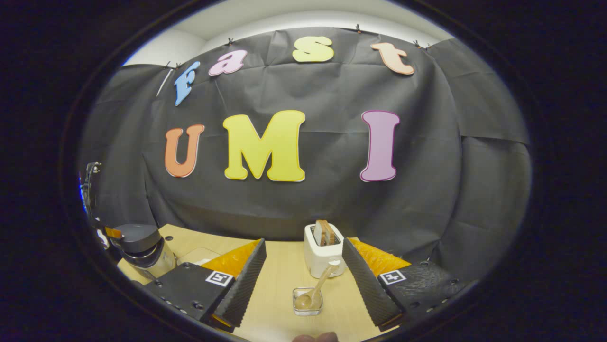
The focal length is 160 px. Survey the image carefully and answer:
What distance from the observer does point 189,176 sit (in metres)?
0.650

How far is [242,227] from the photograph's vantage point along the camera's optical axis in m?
0.681

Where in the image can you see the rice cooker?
(142, 249)

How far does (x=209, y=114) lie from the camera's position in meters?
0.599

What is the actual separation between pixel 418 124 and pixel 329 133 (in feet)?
1.347

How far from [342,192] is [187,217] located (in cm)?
83.9

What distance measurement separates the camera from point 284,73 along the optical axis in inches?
20.88

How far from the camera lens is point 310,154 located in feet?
1.870

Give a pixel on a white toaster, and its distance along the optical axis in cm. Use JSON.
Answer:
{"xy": [323, 251], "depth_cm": 42.4}

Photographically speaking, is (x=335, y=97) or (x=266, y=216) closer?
(x=335, y=97)

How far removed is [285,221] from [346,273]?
1.153 feet

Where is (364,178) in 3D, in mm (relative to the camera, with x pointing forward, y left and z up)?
(567, -247, 27)

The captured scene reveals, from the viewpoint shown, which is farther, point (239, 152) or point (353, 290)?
point (239, 152)

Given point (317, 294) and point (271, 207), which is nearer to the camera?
point (317, 294)

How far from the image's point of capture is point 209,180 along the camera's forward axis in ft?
2.108

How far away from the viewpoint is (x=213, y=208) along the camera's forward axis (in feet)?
2.171

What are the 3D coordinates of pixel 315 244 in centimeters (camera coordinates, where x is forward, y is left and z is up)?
(46.6, -4.8, -21.5)

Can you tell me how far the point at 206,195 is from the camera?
65.5 centimetres

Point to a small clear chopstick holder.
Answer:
(308,304)

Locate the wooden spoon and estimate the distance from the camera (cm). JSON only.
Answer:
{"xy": [319, 285], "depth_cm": 33.5}

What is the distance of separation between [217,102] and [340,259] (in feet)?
2.929
